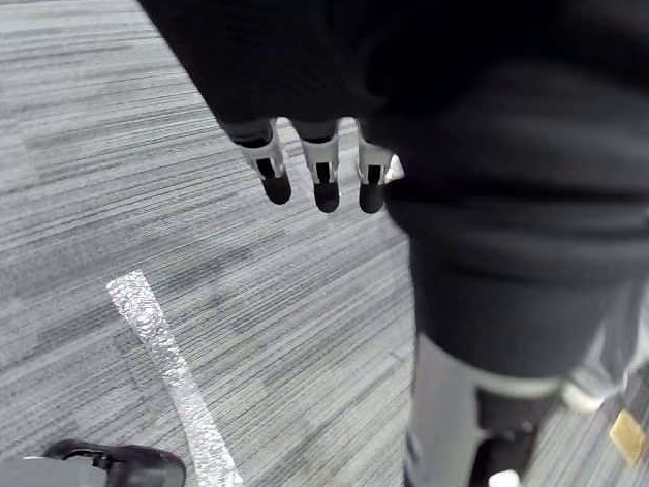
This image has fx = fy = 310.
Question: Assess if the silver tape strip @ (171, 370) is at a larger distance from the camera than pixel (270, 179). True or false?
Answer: True.

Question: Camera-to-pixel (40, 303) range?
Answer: 45.1 cm.

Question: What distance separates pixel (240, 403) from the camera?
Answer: 49.4 cm.

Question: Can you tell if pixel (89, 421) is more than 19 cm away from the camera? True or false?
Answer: True.

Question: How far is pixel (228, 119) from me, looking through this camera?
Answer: 8.2 cm.

